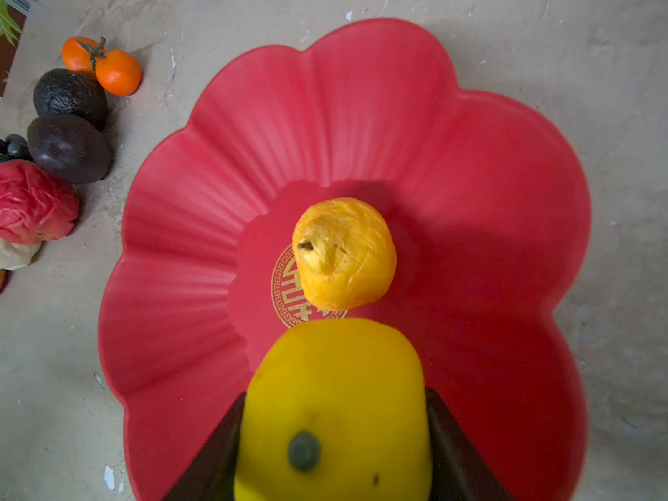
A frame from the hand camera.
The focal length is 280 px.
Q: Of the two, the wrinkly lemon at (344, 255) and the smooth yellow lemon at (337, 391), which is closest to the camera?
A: The closer one is the smooth yellow lemon.
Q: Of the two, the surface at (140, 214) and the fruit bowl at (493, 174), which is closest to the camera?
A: The closer one is the fruit bowl at (493, 174).
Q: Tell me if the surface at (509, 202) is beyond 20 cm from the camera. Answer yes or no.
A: no
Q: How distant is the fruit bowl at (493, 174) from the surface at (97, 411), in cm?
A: About 34.0 cm.
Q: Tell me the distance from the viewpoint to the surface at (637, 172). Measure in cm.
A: Its depth is about 13.0 cm.
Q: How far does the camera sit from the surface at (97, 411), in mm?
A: 241 mm, roughly.
